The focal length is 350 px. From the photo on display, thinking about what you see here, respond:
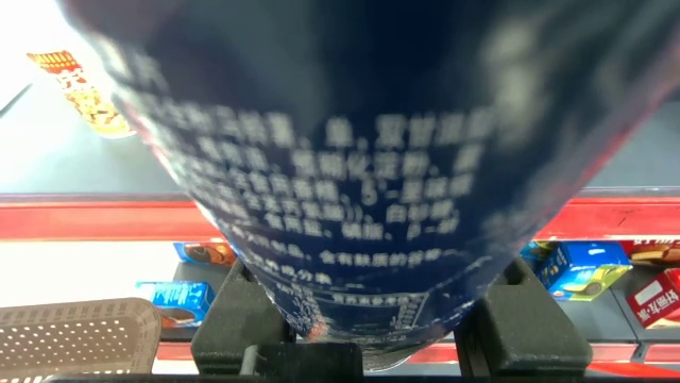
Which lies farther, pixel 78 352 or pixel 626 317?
pixel 626 317

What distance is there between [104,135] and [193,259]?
0.41m

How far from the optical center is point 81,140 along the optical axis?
35.9 centimetres

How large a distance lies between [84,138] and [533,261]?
73.7cm

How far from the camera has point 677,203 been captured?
0.29m

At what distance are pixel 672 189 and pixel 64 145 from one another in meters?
0.57

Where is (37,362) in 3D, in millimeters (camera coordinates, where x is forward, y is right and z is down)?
(321, -280, 156)

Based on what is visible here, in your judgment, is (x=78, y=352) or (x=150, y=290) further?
(x=150, y=290)

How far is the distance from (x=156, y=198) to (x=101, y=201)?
4.9 centimetres

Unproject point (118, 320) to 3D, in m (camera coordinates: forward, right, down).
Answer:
(0.299, -0.191, 0.109)

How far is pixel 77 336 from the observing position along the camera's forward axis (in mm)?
304

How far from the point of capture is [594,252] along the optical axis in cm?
57.4

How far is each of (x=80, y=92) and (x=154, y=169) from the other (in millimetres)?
96

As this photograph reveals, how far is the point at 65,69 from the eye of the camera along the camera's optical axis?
11.78 inches

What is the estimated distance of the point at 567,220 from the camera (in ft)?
0.99

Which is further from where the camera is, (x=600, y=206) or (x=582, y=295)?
(x=582, y=295)

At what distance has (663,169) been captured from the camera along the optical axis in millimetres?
292

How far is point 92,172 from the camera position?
32.7 centimetres

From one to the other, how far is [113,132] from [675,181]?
1.716 feet

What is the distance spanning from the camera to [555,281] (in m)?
0.60

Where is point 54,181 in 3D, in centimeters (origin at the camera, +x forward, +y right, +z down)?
(32.2, -26.5, -1.3)
